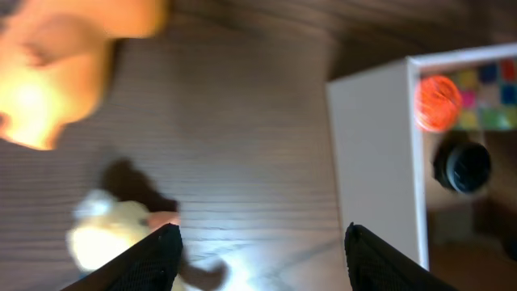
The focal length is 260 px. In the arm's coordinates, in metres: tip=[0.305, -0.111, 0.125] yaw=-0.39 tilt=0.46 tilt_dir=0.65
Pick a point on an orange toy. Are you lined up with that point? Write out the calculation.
Orange toy: at (437, 97)
Spot straight below the gripper: (220, 174)
Offset right in the image ≈ 0.190 m
Offset up in the image ≈ 0.071 m
Image right, in the arm's axes = (cos(yaw), sin(yaw)) = (cos(-0.39), sin(-0.39)) = (0.925, -0.380)
Image up, in the arm's axes = (-sin(yaw), cos(yaw)) = (0.380, 0.925)
Move = offset right * image right + offset up * image up = 0.190 * (0.925, -0.380) + 0.071 * (0.380, 0.925) = (0.203, -0.007) m
Target = tip + move = (0.305, -0.111) + (0.203, -0.007) = (0.508, -0.118) m
Length of the move = sqrt(0.203^2 + (-0.007)^2) = 0.203 m
Lined up (within 0.02 m)? 0.203 >= 0.02, so no
